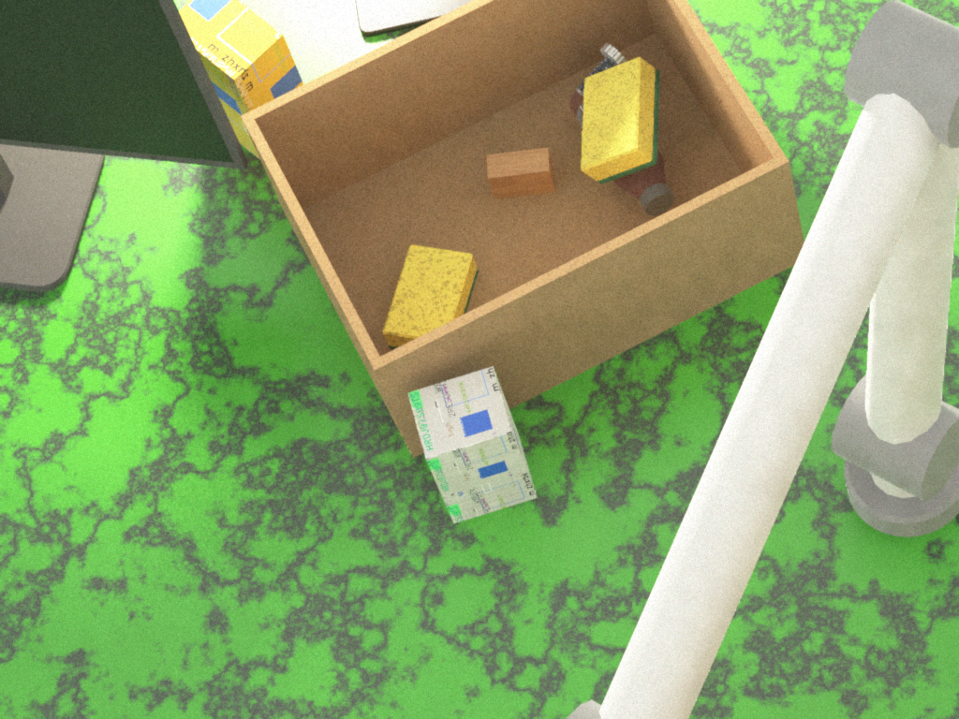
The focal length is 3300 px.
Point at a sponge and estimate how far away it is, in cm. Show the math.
Location: (620, 121)
Endpoints: (618, 177), (622, 63)
Apparent size = √((622 − 618)² + (177 − 63)²) = 114 px
True size ≈ 10.6 cm
Depth = focal length × true size ÷ apparent size = 3300 × 10.6 ÷ 114 = 306.8 cm
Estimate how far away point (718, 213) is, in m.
2.86
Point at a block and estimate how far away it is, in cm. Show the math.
Location: (521, 173)
Endpoints: (488, 177), (554, 169)
Apparent size = √((554 − 488)² + (177 − 169)²) = 66 px
True size ≈ 6.2 cm
Depth = focal length × true size ÷ apparent size = 3300 × 6.2 ÷ 66 = 310.0 cm
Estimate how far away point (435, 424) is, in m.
2.83
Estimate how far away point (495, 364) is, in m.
2.90
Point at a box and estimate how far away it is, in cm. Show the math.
Location: (472, 445)
Endpoints: (427, 459), (517, 431)
Apparent size = √((517 − 427)² + (459 − 431)²) = 94 px
True size ≈ 8.1 cm
Depth = focal length × true size ÷ apparent size = 3300 × 8.1 ÷ 94 = 284.4 cm
